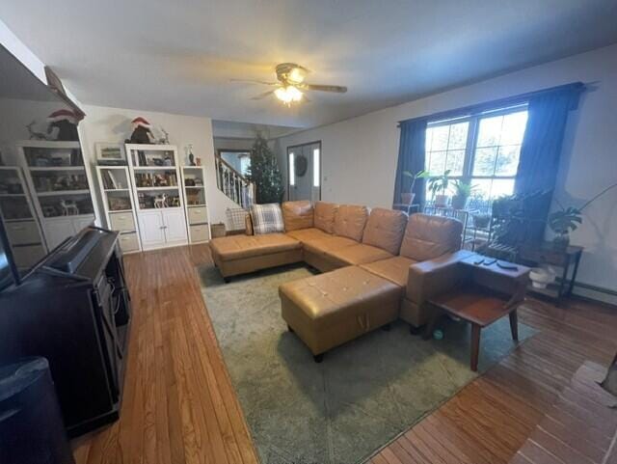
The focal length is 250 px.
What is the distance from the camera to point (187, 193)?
4.86 meters

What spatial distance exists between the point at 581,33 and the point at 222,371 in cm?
389

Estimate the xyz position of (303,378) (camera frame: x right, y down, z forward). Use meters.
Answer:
(-0.04, 0.97, 1.66)

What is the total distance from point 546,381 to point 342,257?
1.75 meters

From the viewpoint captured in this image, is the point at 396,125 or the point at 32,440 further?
the point at 396,125

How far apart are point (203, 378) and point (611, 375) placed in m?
2.27

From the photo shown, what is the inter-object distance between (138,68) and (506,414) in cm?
416

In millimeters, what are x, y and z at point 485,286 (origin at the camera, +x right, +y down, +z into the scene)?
(1461, 446, 2068)

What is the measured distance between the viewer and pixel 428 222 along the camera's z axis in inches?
99.1

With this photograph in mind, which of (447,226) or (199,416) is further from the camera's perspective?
(447,226)

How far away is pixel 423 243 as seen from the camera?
8.26ft

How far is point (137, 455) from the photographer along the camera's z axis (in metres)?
1.21

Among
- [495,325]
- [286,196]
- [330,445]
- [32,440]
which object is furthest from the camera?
[286,196]

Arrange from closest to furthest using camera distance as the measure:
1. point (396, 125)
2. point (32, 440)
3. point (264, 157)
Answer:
point (32, 440), point (396, 125), point (264, 157)

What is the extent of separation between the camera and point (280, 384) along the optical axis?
1.62 meters

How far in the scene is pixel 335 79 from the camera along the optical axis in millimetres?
3029

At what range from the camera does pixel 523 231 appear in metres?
2.74

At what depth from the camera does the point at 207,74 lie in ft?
9.25

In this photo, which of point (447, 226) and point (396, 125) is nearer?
point (447, 226)

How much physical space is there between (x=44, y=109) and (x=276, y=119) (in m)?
3.94

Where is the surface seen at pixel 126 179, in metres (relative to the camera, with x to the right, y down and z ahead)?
(-3.10, -0.89, 4.27)

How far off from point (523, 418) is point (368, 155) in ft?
14.2

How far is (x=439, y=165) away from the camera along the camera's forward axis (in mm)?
3893
